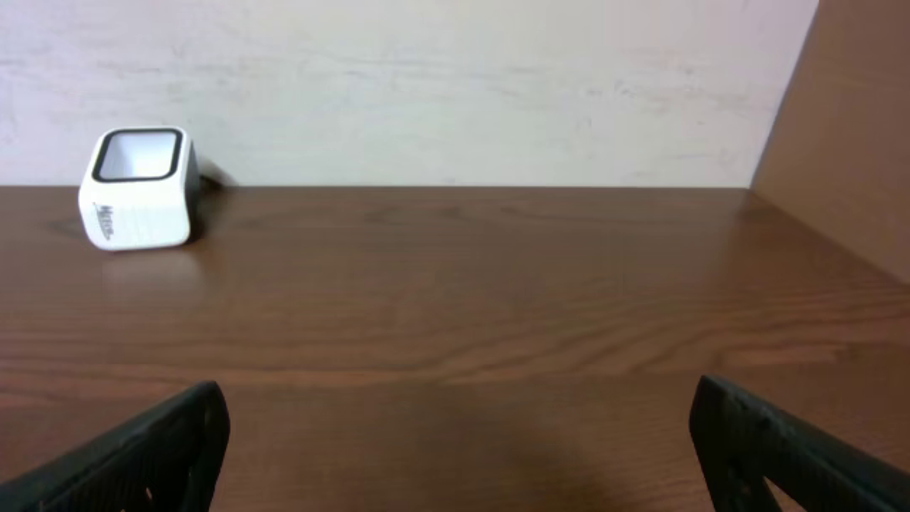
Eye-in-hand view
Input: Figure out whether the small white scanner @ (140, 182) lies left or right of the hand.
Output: left
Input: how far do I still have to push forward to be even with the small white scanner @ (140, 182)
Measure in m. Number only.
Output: 0.337
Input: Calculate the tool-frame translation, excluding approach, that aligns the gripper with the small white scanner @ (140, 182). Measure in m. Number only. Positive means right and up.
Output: (-0.289, -0.044)
